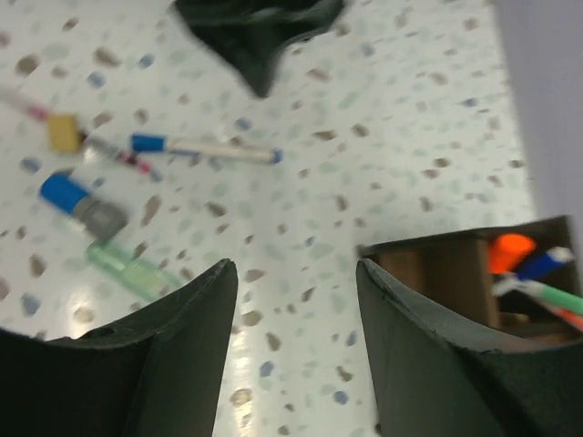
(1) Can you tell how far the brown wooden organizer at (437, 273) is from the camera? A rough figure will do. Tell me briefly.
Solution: From the viewpoint of this photo, the brown wooden organizer at (437, 273) is 33 centimeters away.
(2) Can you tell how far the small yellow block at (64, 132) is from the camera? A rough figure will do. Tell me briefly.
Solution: From the viewpoint of this photo, the small yellow block at (64, 132) is 31 centimeters away.
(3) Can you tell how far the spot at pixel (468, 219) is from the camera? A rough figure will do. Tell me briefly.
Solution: From the viewpoint of this photo, the spot at pixel (468, 219) is 43 centimeters away.
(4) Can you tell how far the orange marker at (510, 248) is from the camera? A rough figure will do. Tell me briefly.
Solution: From the viewpoint of this photo, the orange marker at (510, 248) is 27 centimeters away.
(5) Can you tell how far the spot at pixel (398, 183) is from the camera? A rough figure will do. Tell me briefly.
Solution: From the viewpoint of this photo, the spot at pixel (398, 183) is 42 centimeters away.
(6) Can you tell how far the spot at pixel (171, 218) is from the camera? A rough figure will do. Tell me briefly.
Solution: From the viewpoint of this photo, the spot at pixel (171, 218) is 34 centimeters away.
